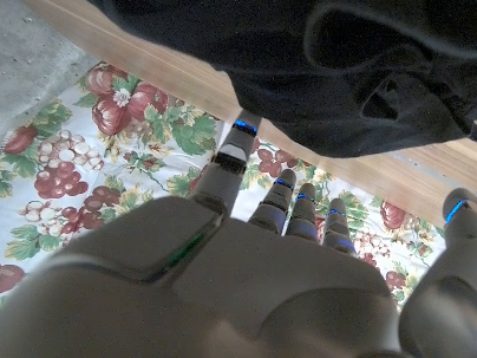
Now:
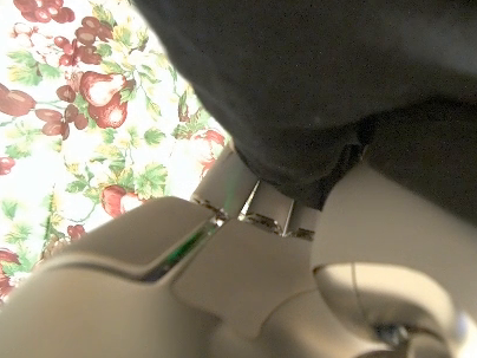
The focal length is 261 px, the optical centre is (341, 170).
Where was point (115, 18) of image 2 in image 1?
[124, 185]
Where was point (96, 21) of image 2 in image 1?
[106, 190]
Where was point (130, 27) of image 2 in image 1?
[137, 192]
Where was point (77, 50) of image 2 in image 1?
[82, 217]
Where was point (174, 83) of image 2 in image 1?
hidden
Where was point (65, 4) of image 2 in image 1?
[82, 179]
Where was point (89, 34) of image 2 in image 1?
[97, 202]
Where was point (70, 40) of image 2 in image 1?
[77, 209]
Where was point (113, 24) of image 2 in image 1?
[122, 190]
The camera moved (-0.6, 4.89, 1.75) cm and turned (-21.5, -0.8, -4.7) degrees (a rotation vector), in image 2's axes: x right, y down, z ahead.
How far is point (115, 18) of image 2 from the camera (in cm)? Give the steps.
Match in image 1: (124, 185)
Lens distortion: small, but non-square pixels can throw off triangulation
Depth: about 42.4 cm
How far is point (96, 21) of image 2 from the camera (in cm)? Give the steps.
Match in image 1: (106, 190)
Lens distortion: small, but non-square pixels can throw off triangulation
Depth: about 42.1 cm
